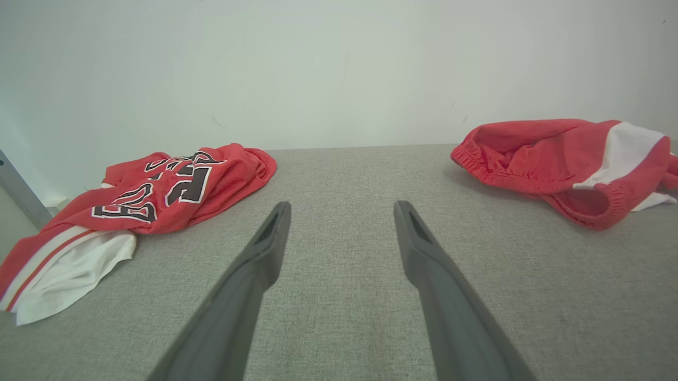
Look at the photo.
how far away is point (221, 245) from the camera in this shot 26.2 cm.
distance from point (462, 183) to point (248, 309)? 30.8 cm.
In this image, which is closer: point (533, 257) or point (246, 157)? Point (533, 257).
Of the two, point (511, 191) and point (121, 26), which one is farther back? Point (121, 26).
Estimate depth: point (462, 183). 31.6 cm.
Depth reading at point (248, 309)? 6.9 cm.
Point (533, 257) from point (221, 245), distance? 29.1 cm.
